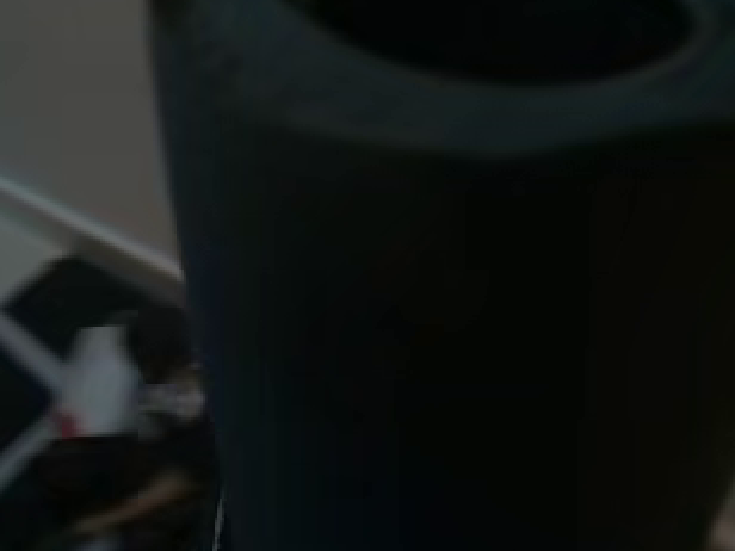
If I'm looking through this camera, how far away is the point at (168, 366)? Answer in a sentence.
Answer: In camera coordinates, the point at (168, 366) has a depth of 705 millimetres.
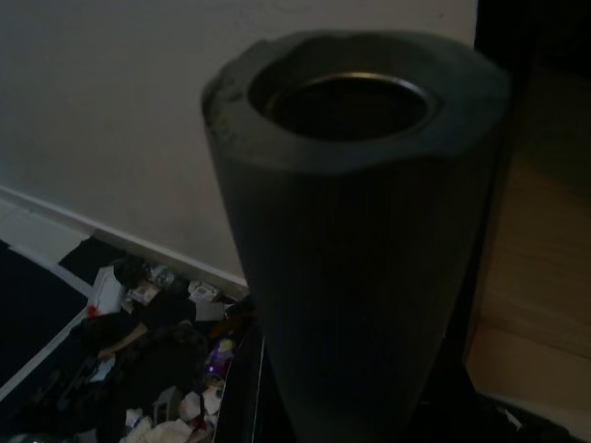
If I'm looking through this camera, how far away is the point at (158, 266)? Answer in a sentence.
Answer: In camera coordinates, the point at (158, 266) has a depth of 696 millimetres.
